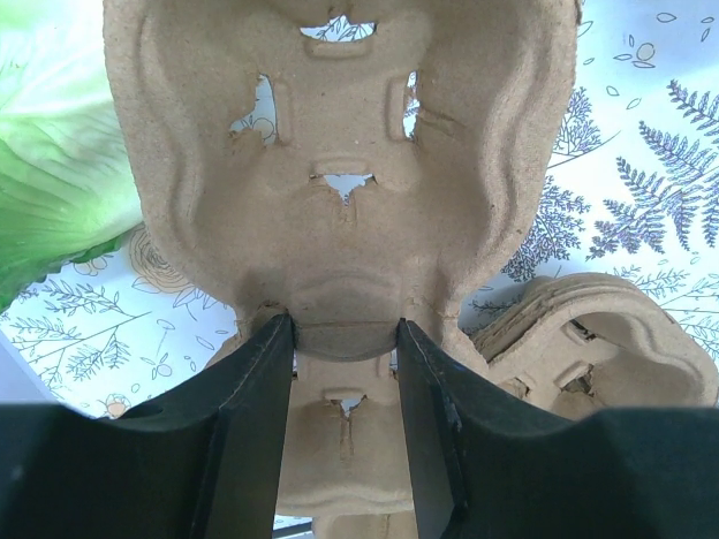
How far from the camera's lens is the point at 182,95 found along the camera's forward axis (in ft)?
0.352

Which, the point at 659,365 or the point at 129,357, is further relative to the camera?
the point at 129,357

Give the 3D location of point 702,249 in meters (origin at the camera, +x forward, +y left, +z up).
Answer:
(0.240, -0.181, 0.011)

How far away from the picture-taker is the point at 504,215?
12.3 centimetres

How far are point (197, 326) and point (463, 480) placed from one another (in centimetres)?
22.4

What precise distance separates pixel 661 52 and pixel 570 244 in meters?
0.094

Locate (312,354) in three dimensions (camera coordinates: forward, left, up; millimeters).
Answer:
(150, 16, -28)

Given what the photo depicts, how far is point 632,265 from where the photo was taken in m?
0.244

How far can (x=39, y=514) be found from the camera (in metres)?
0.033

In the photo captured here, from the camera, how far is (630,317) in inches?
7.37

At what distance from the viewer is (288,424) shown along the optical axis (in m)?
0.170

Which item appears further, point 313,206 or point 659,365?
point 659,365

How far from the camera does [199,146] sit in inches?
4.49

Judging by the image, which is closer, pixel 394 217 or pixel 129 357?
pixel 394 217

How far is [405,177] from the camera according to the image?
15.3 centimetres

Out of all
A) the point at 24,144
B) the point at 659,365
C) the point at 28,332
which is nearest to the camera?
the point at 24,144

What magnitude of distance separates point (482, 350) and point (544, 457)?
0.165 metres

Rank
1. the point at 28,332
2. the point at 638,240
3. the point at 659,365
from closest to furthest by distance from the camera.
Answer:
the point at 659,365, the point at 638,240, the point at 28,332

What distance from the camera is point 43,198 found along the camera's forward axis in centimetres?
14.8

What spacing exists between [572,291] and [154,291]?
21.3 cm

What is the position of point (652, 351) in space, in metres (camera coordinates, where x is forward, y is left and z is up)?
(0.196, -0.127, -0.036)

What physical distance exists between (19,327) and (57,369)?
1.32 inches

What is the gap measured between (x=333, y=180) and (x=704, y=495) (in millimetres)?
140
